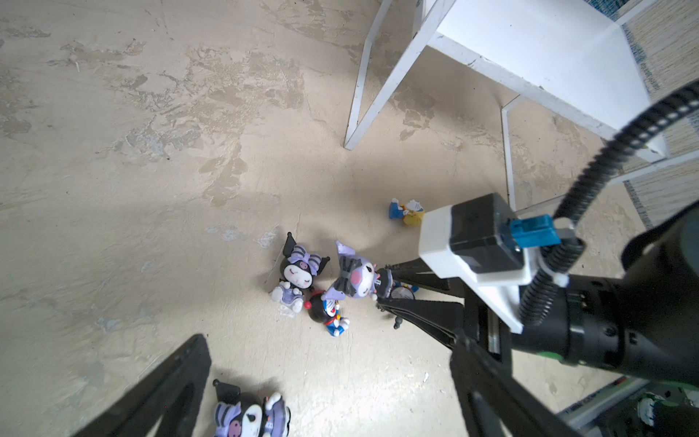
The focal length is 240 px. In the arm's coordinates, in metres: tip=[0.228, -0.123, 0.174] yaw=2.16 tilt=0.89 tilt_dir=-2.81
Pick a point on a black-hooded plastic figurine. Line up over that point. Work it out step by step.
Black-hooded plastic figurine: at (302, 266)
Spot straight below the gripper: (282, 330)
Error right in the image ≈ 0.010 m
Error up in the image ≈ 0.053 m
Image right, in the arm's axes = (cos(yaw), sin(yaw)) = (cos(2.16), sin(2.16)) = (-0.556, 0.831)
Image up, in the arm's axes = (-sin(yaw), cos(yaw)) = (-0.831, -0.556)
Move = error right × image right + error up × image up = 0.010 × (-0.556, 0.831) + 0.053 × (-0.831, -0.556) = (-0.050, -0.021) m
New position = tip + move = (0.228, -0.123) + (-0.050, -0.021) = (0.178, -0.144) m
Distance to move = √((-0.050)² + (-0.021)²) = 0.054 m
Lined up to begin with (within 0.02 m)? 0.054 ≥ 0.02, so no
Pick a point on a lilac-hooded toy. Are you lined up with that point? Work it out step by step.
Lilac-hooded toy: at (355, 284)
Spot straight below the gripper: (282, 330)
Error right in the image ≈ 0.053 m
Error up in the image ≈ 0.036 m
Image right, in the arm's axes = (cos(yaw), sin(yaw)) = (cos(2.16), sin(2.16)) = (-0.556, 0.831)
Image up, in the arm's axes = (-sin(yaw), cos(yaw)) = (-0.831, -0.556)
Move = error right × image right + error up × image up = 0.053 × (-0.556, 0.831) + 0.036 × (-0.831, -0.556) = (-0.059, 0.024) m
New position = tip + move = (0.228, -0.123) + (-0.059, 0.024) = (0.169, -0.099) m
Distance to move = √((-0.059)² + 0.024²) = 0.064 m
Lined up (within 0.02 m)? 0.064 ≥ 0.02, so no
